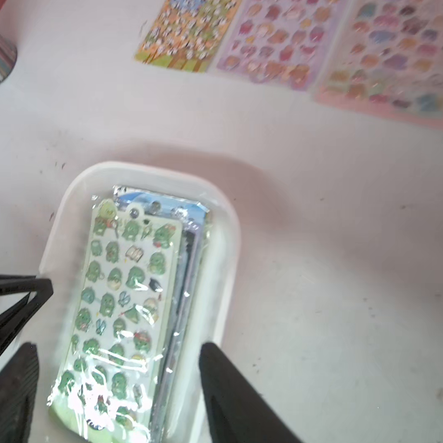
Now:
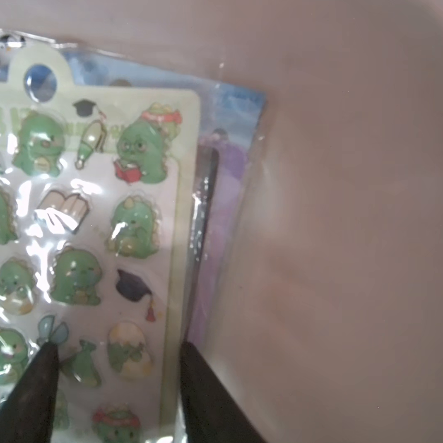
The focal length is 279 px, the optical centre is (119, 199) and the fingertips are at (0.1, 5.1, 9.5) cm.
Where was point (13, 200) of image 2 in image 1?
[119, 248]
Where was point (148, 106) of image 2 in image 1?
[165, 223]
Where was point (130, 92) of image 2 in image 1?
[160, 219]
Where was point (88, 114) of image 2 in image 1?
[147, 224]
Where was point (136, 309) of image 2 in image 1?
[155, 293]
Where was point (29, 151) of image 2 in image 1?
[127, 232]
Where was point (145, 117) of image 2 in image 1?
[164, 227]
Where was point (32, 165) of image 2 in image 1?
[127, 237]
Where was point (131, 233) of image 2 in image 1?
[156, 265]
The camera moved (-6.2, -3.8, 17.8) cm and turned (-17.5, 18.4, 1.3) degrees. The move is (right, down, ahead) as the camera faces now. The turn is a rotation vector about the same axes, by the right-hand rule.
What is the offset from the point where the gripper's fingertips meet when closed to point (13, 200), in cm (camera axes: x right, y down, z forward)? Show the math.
Same point in image 1: (119, 248)
Lens distortion: small, but non-square pixels can throw off triangulation
Depth by eye ≈ 9.6 cm
Right of the camera = (x - centre x) × depth / focal length = (13 - 119) × 9.6 / 279 = -3.6 cm
Down from the camera = (y - centre y) × depth / focal length = (200 - 199) × 9.6 / 279 = 0.0 cm
From the fingertips = (right, down, depth) - fingertips = (-3.6, 0.0, 9.6) - (0.1, 5.1, 9.5) = (-3.7, -5.1, 0.1) cm
Between the fingers? no
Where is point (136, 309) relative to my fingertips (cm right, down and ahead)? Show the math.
Same point in image 1: (155, 293)
Lens distortion: small, but non-square pixels can throw off triangulation
Depth by eye ≈ 9.8 cm
Right of the camera ≈ 0.6 cm
Down from the camera ≈ 3.6 cm
From the fingertips = (right, down, depth) - fingertips = (0.6, 3.6, 9.8) - (0.1, 5.1, 9.5) = (0.5, -1.5, 0.3) cm
Between the fingers? maybe
